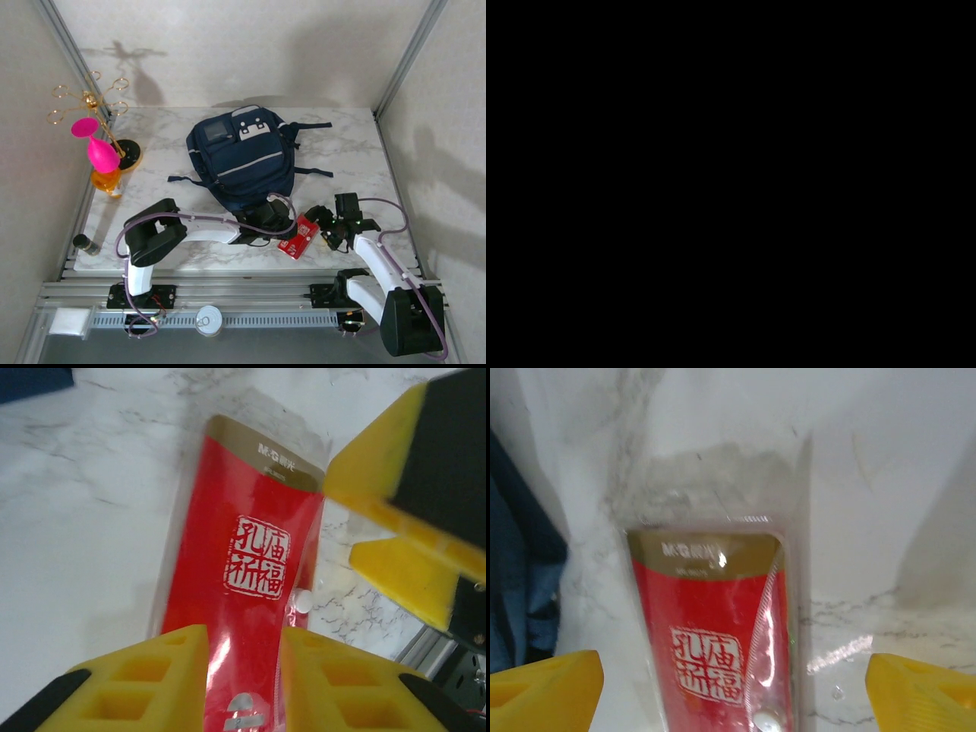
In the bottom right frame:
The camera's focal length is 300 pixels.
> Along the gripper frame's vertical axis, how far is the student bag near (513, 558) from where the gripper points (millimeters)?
3 mm up
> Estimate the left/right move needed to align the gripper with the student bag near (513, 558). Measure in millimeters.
119 mm left
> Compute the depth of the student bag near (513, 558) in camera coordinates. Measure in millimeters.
158 mm
